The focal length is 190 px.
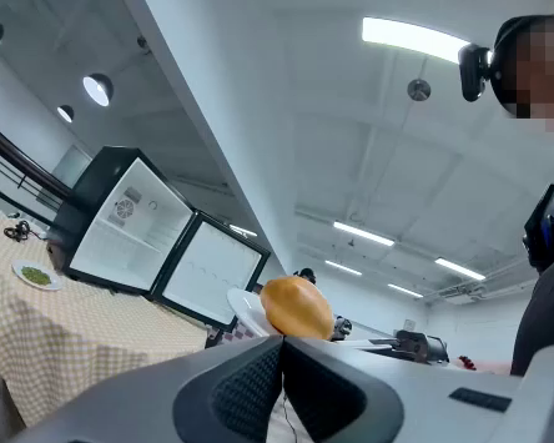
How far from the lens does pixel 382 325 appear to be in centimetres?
523.6

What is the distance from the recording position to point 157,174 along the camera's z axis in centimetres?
65.2

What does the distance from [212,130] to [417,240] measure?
4.738m

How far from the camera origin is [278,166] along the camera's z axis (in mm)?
3302

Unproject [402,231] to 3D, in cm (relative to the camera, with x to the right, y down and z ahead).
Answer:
(293.9, 18.4, 393.4)

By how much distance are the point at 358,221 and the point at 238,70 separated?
3911mm

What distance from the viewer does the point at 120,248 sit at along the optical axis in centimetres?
75.3

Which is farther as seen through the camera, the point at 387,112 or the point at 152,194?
the point at 387,112

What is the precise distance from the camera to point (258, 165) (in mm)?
2727

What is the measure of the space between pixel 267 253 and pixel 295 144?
2928mm

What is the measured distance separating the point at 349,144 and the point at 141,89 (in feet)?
11.543

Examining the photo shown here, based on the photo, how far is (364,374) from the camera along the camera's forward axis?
0.054 metres

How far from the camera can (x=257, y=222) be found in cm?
334.0

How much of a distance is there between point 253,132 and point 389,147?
2056mm

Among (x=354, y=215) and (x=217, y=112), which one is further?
(x=354, y=215)

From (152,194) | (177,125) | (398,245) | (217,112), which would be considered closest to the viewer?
(152,194)

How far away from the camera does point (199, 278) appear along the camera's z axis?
2.683ft

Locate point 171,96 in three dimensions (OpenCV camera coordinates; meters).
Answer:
(-1.597, -1.943, 2.438)

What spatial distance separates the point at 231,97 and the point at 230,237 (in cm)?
165.7

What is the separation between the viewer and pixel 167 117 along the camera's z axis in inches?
112.13

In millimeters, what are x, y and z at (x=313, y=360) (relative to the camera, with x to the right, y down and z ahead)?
(17, 64, 72)

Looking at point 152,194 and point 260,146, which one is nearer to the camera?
point 152,194

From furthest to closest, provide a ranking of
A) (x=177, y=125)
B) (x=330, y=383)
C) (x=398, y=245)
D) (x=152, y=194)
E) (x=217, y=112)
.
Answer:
(x=398, y=245) > (x=177, y=125) > (x=217, y=112) > (x=152, y=194) > (x=330, y=383)
